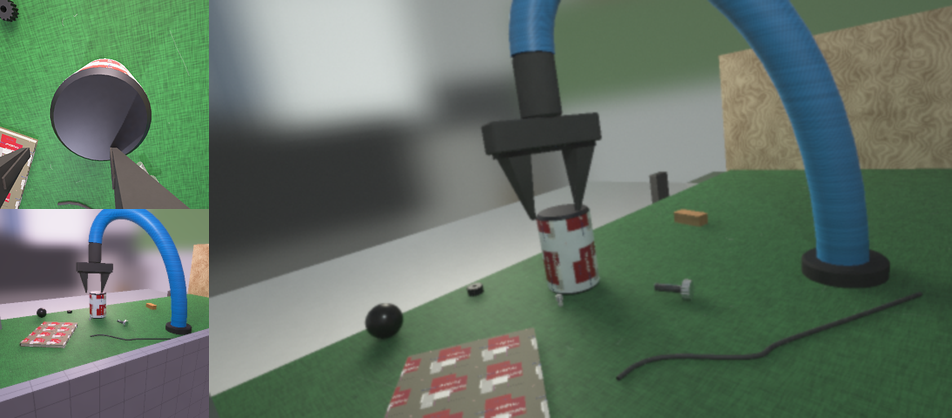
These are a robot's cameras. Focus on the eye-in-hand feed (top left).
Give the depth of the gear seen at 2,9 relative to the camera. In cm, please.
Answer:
19
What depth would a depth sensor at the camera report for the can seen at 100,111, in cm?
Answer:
11
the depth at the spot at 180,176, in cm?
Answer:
26
